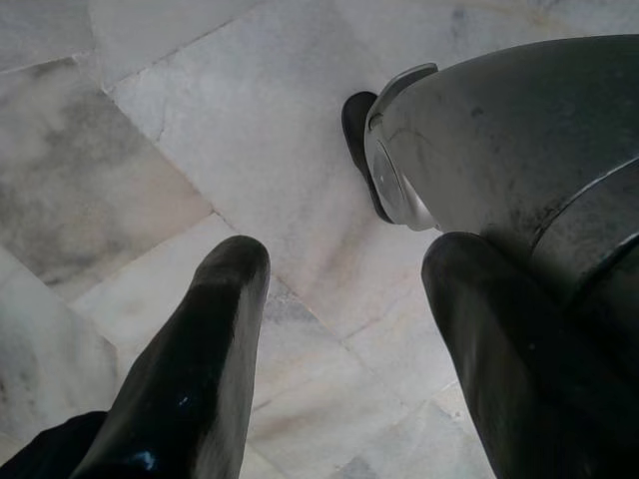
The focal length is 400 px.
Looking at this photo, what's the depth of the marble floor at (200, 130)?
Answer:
0.574 m, roughly.
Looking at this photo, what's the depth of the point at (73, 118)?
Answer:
0.577 m, roughly.
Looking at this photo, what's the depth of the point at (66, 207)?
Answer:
0.619 m, roughly.
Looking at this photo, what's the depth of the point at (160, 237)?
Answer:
0.623 m, roughly.
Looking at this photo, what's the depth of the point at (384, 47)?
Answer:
0.537 m, roughly.
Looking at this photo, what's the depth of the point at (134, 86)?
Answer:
0.559 m, roughly.
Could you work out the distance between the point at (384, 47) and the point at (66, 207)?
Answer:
About 0.526 m.
